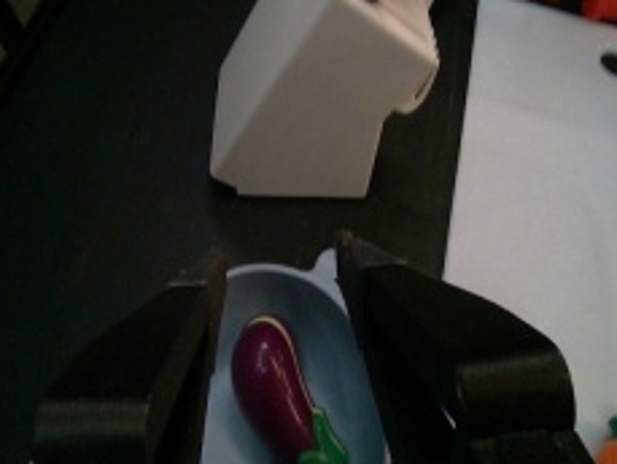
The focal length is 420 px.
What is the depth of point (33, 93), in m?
0.395
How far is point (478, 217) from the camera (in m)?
0.326
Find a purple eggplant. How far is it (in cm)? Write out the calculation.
Location: (268, 381)
Endpoints: (254, 428), (310, 401)
Apparent size = √((310 - 254)² + (428 - 401)²) = 62 px
Real size ≈ 3.5 cm
Distance from the camera = focal length · real size / apparent size = 420 · 3.5 / 62 = 23.7 cm
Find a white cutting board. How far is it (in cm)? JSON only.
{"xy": [534, 225], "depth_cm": 32.2}
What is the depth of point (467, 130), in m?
0.359
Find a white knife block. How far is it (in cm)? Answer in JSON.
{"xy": [308, 84], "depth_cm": 24.7}
